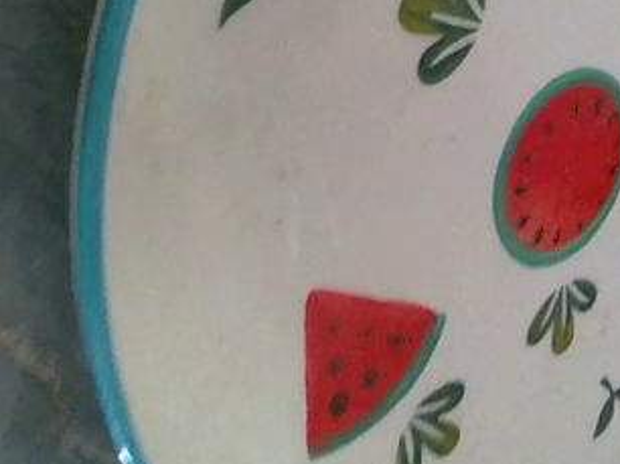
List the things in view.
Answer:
A decorated plate, a dark mottled surface
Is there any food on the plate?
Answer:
No, it is empty, with only painted decorations on it.
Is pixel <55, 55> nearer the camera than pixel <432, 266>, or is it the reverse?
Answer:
pixel <55, 55>
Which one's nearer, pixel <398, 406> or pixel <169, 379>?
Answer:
I'd say pixel <169, 379>.
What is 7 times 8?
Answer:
56
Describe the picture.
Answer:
A close-up of part of a cream plate with a blue rim, painted with watermelons and green leaves, against a dark mottled surface.
